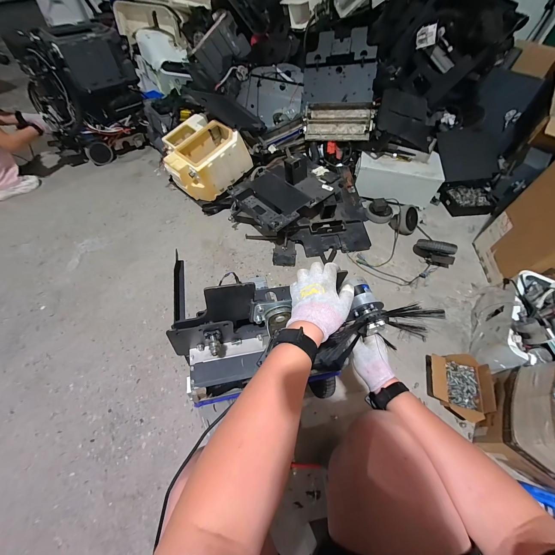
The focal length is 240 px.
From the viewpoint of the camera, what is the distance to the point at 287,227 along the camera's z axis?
121.2 cm

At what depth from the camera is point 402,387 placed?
457 millimetres

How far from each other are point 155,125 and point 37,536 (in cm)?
189.8

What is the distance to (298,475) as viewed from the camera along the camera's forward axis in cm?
73.4

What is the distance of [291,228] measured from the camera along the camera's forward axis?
122.1 centimetres

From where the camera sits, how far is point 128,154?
171.2 cm

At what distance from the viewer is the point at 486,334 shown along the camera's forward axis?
0.921 metres

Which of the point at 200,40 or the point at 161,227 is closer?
the point at 161,227

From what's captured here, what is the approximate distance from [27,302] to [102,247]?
0.379 m

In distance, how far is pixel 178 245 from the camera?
1.256 m

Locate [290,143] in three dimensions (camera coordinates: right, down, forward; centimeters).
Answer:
(7.7, -81.3, 148.0)

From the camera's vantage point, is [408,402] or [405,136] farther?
[405,136]

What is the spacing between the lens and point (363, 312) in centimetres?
48.5

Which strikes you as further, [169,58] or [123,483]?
[169,58]

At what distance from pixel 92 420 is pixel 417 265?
1468 millimetres

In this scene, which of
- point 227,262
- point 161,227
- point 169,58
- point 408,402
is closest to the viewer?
point 408,402

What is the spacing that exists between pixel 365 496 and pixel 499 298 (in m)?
1.061

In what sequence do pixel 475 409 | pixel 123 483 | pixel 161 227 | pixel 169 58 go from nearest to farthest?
1. pixel 123 483
2. pixel 475 409
3. pixel 161 227
4. pixel 169 58

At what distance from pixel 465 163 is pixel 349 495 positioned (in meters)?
1.695

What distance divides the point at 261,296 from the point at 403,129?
1.353 metres

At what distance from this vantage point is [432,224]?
53.64 inches

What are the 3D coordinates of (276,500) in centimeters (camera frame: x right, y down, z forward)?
(-0.1, 23.4, 25.5)

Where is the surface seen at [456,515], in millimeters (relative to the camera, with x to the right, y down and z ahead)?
(237, 315, 323)
